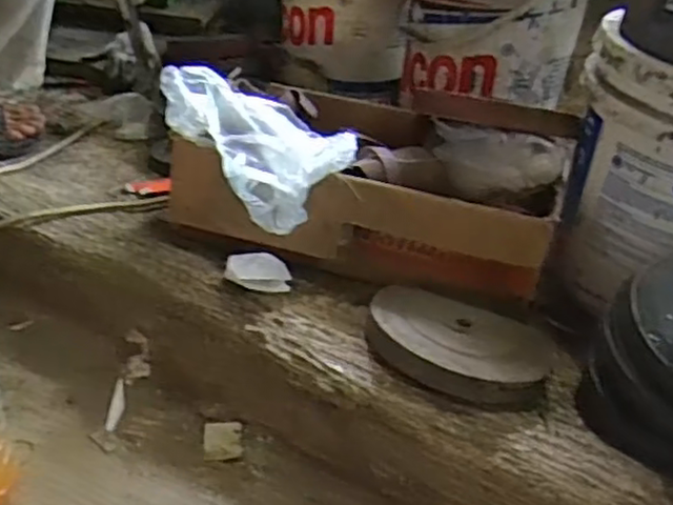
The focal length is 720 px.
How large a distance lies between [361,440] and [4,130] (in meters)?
0.785

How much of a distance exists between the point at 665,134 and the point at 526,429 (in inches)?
13.85

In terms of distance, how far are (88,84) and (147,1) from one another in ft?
1.049

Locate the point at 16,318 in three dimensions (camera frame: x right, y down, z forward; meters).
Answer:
(-0.423, 0.087, 0.959)

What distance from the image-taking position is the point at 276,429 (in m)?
0.792

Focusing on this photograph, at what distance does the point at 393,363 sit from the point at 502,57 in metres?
0.594

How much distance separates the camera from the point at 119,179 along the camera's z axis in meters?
1.175

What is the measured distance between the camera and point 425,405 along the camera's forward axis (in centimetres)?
73.4

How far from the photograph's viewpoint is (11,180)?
1.054 meters

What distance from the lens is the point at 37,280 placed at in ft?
3.180

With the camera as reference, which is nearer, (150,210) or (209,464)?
(209,464)

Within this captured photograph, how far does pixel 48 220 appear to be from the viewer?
972 millimetres

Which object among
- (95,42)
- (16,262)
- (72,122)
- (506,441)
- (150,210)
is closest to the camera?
(506,441)

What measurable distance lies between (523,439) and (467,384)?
0.075 metres

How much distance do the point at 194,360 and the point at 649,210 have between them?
559 mm

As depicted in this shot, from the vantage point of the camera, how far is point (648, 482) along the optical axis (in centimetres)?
68.0

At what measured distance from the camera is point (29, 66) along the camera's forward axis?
1.129 metres

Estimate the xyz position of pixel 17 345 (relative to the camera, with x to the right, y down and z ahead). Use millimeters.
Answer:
(-399, 117, 908)

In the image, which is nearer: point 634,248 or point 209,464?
point 209,464

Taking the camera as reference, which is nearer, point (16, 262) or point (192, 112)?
point (192, 112)

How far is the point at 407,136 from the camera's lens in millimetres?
1031

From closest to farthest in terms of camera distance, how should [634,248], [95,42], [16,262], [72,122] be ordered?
[634,248]
[16,262]
[72,122]
[95,42]

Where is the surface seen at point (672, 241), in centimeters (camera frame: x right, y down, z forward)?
(38.9, -1.3, 83.1)
